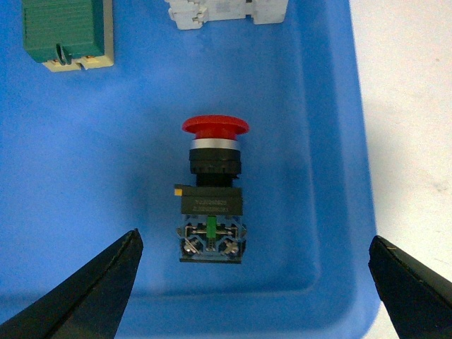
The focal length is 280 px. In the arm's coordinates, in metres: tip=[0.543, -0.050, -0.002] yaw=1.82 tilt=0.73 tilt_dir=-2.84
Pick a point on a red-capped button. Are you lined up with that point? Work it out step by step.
Red-capped button: pixel (212, 194)
Spot straight below the gripper: (245, 232)
Error right in the picture ≈ -0.017 m
Error up in the picture ≈ 0.019 m
Picture right, in the arm's axes = (cos(yaw), sin(yaw)) = (cos(1.82), sin(1.82)) = (-0.247, 0.969)
Picture up, in the arm's axes = (-sin(yaw), cos(yaw)) = (-0.969, -0.247)
Move = error right × picture right + error up × picture up = -0.017 × (-0.247, 0.969) + 0.019 × (-0.969, -0.247) = (-0.014, -0.021) m
New position = tip + move = (0.543, -0.050) + (-0.014, -0.021) = (0.529, -0.071) m
Distance to move = √((-0.014)² + (-0.021)²) = 0.025 m
Lined up (within 0.02 m)? 0.025 ≥ 0.02, so no
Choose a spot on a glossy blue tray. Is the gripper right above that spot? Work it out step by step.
Glossy blue tray: pixel (311, 106)
Spot straight below the gripper: (245, 232)
Error right in the picture ≈ 0.042 m
Error up in the picture ≈ 0.078 m
Picture right, in the arm's axes = (cos(yaw), sin(yaw)) = (cos(1.82), sin(1.82)) = (-0.247, 0.969)
Picture up, in the arm's axes = (-sin(yaw), cos(yaw)) = (-0.969, -0.247)
Move = error right × picture right + error up × picture up = 0.042 × (-0.247, 0.969) + 0.078 × (-0.969, -0.247) = (-0.086, 0.021) m
New position = tip + move = (0.543, -0.050) + (-0.086, 0.021) = (0.457, -0.029) m
Distance to move = √((-0.086)² + 0.021²) = 0.089 m
Lined up (within 0.02 m)? 0.089 ≥ 0.02, so no
